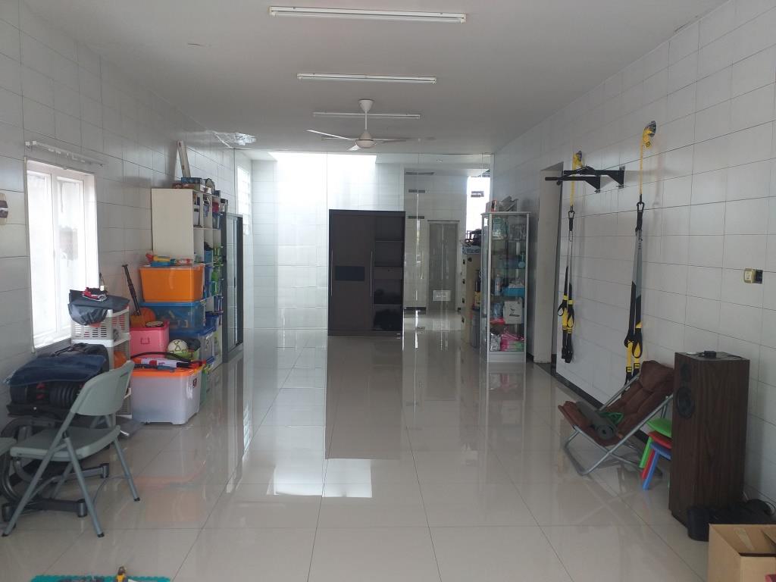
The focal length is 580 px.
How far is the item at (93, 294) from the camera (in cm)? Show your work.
Opposite edges: (81, 292), (107, 298)
Actual span ≈ 20.0 cm
Span in the image = √((107 − 81)² + (298 − 292)²) = 27 px
Distance from the camera = focal length × actual span / span in the image = 580 × 20.0 / 27 = 429.6 cm
